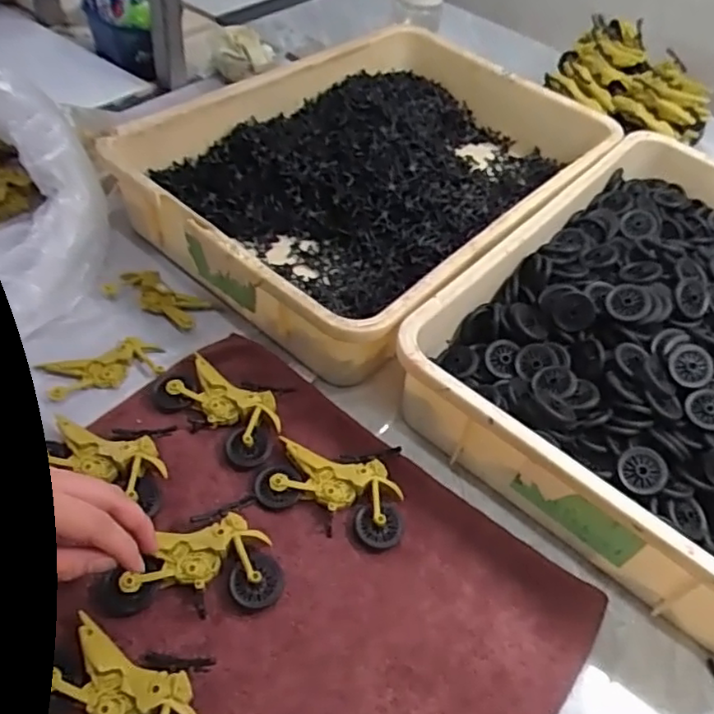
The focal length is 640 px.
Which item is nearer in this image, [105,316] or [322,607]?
[322,607]

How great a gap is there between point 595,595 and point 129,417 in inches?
15.34

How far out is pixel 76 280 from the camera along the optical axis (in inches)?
23.37

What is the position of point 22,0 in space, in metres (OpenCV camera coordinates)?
(-0.538, -0.573, 1.023)

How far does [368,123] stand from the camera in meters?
0.739

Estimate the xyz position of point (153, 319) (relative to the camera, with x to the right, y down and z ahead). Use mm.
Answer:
(-195, -36, 608)

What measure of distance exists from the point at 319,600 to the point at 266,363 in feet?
0.718

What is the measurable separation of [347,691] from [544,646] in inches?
5.62

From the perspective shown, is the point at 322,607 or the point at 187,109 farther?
the point at 187,109

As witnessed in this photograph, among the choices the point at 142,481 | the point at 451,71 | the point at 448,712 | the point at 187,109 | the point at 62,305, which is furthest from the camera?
the point at 451,71

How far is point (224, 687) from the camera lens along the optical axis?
0.408 m

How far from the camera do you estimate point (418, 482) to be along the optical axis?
514 mm

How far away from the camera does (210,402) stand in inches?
20.90

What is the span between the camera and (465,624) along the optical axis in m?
0.452

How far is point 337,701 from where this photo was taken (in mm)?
410

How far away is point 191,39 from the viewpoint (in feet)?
3.259

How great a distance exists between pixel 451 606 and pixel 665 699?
159mm

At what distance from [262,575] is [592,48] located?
81.7 cm

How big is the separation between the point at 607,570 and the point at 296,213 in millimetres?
460

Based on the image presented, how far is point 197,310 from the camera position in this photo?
0.621 meters

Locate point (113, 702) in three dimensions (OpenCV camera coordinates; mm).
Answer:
(-146, 207, 381)

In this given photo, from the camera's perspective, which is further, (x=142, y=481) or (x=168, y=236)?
(x=168, y=236)

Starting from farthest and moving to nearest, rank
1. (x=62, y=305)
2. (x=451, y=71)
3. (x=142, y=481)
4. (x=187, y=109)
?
(x=451, y=71)
(x=187, y=109)
(x=62, y=305)
(x=142, y=481)
